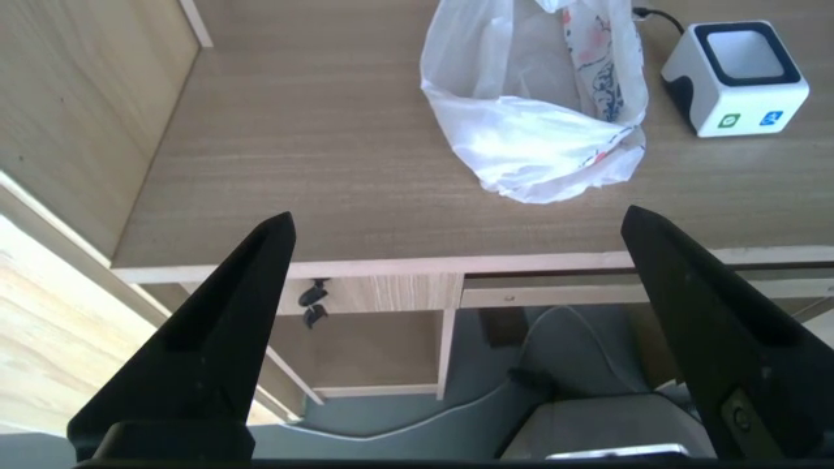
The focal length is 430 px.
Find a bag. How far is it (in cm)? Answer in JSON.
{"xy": [534, 84], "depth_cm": 50.5}
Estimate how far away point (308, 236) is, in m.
0.396
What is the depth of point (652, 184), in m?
0.434
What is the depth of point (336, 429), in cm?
97.7
